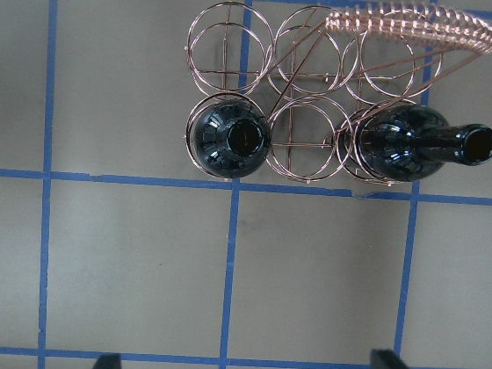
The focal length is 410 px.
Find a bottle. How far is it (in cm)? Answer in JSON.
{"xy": [233, 133], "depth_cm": 27.0}
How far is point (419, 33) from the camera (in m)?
0.201
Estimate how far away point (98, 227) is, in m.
0.527
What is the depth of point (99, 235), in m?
0.528
